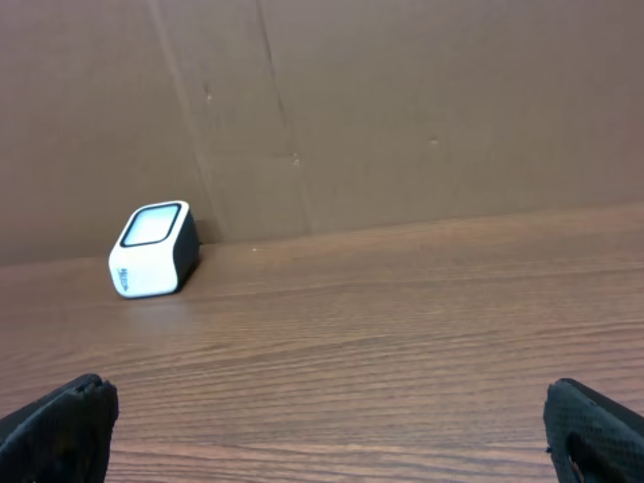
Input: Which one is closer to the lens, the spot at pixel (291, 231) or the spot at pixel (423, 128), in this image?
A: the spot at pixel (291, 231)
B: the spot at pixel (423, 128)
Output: B: the spot at pixel (423, 128)
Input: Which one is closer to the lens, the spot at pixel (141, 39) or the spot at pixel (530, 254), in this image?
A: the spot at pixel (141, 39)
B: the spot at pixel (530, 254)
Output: B: the spot at pixel (530, 254)
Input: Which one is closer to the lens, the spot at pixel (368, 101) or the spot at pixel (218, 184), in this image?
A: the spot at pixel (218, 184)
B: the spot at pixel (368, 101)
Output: B: the spot at pixel (368, 101)
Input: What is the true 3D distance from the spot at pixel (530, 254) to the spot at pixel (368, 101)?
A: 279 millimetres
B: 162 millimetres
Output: A: 279 millimetres
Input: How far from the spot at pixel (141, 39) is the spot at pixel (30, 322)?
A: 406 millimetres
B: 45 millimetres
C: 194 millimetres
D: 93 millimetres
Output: A: 406 millimetres
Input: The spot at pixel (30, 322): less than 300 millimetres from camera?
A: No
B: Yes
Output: A: No
